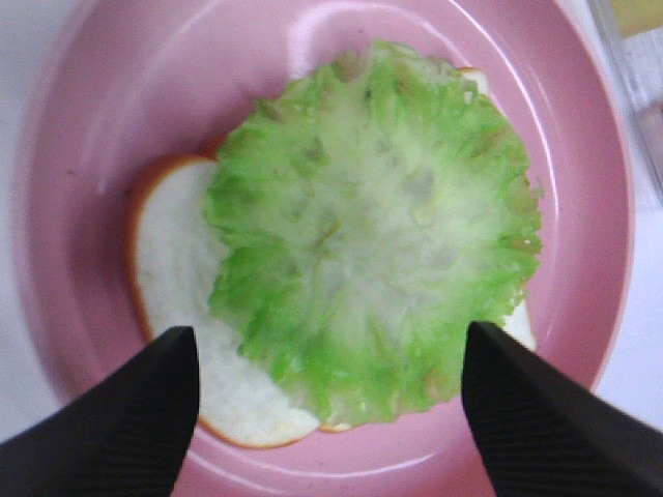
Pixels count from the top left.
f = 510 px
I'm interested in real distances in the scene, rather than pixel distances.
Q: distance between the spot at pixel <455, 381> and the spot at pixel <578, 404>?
9.6 centimetres

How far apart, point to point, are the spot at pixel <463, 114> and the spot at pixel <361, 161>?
3.9 centimetres

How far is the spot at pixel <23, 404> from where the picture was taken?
14.9 centimetres

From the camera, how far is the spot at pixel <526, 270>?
18.3 centimetres

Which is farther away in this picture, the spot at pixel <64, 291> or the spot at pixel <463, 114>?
The spot at pixel <463, 114>

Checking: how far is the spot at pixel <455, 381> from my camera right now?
17.5 centimetres

